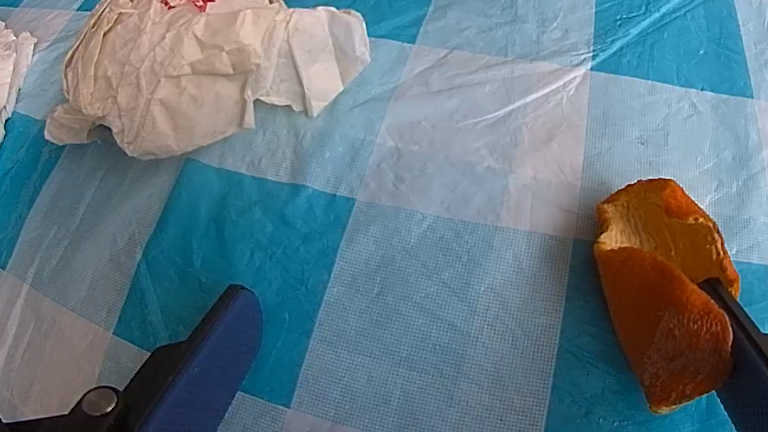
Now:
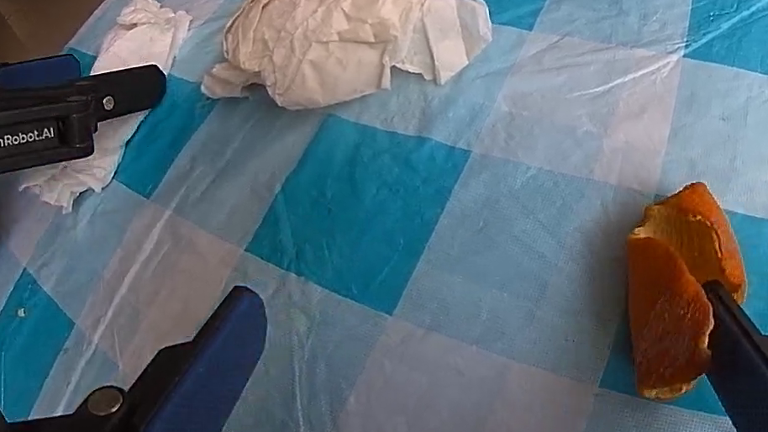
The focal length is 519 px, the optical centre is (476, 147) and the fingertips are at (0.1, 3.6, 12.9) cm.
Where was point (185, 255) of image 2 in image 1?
[50, 339]
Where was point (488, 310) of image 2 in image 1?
[399, 394]
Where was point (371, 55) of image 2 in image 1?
[231, 88]
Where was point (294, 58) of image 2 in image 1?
[141, 98]
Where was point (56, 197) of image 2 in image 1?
out of view
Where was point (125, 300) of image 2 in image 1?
out of view
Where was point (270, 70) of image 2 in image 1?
[116, 114]
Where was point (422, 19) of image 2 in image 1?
[288, 41]
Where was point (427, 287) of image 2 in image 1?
[324, 372]
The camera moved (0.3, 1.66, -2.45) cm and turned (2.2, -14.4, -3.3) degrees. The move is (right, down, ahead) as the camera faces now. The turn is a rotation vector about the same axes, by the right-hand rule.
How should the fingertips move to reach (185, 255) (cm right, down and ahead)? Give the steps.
Match in image 1: (50, 339)
Lens distortion: too large to triangulate
Depth by eye ≈ 15.2 cm
Right of the camera ≈ -9.8 cm
Down from the camera ≈ 3.6 cm
From the fingertips = (right, down, depth) - fingertips = (-9.8, 3.6, 15.2) - (0.1, 3.6, 12.9) = (-9.9, 0.0, 2.3) cm
If I closed now, would that point be between the fingertips? no
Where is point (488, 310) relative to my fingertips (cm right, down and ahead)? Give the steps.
Match in image 1: (399, 394)
Lens distortion: too large to triangulate
Depth by eye ≈ 12.7 cm
Right of the camera = (x - centre x) · depth / focal length = (488 - 476) · 12.7 / 519 = 0.3 cm
Down from the camera = (y - centre y) · depth / focal length = (310 - 147) · 12.7 / 519 = 4.0 cm
From the fingertips = (right, down, depth) - fingertips = (0.3, 4.0, 12.7) - (0.1, 3.6, 12.9) = (0.2, 0.4, -0.2) cm
If I closed now, would that point be between the fingertips? yes
